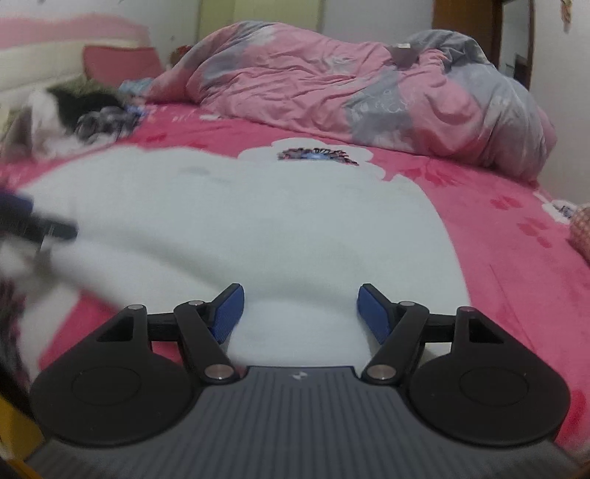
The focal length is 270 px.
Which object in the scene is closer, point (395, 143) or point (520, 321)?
point (520, 321)

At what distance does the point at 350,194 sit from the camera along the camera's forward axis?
0.272 metres

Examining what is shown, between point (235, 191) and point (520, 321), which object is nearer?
point (520, 321)

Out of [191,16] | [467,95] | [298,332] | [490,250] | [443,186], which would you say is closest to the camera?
[298,332]

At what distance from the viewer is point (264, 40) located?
0.809m

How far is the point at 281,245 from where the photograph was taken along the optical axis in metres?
0.190

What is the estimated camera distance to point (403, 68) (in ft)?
2.357

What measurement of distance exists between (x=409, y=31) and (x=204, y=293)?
2642mm

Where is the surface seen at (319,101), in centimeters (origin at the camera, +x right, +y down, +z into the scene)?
(4.6, -29.7, 60.1)

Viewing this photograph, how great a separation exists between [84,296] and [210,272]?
9.2 centimetres

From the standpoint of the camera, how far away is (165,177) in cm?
29.1

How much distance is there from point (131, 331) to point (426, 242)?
0.668ft

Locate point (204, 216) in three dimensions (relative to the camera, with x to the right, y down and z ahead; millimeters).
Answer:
(-79, -10, 221)

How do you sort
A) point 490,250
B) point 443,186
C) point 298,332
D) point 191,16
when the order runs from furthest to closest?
point 191,16
point 443,186
point 490,250
point 298,332

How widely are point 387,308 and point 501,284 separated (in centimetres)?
16.6

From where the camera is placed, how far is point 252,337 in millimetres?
127

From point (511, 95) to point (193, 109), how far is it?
98.7cm

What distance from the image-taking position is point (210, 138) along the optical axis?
528 mm

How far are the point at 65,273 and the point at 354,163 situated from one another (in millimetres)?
435

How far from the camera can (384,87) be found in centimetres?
58.9

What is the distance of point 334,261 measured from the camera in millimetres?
180

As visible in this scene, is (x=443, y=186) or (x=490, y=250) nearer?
(x=490, y=250)

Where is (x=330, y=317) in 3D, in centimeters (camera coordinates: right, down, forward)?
(1.7, 4.8, 14.3)
